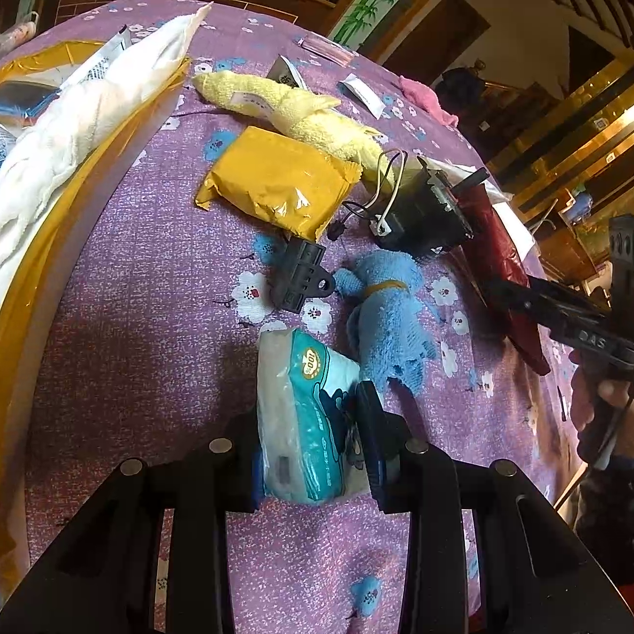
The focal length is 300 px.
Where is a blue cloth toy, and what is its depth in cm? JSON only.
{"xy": [389, 317], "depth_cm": 13.4}
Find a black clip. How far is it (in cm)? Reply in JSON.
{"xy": [301, 283], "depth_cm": 12.8}
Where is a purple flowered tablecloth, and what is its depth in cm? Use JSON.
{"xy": [136, 351], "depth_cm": 10.4}
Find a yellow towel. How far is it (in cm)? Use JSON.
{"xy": [287, 112], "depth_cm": 16.6}
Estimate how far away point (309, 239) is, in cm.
13.9
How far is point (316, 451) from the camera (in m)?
0.082
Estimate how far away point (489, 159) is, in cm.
190.8
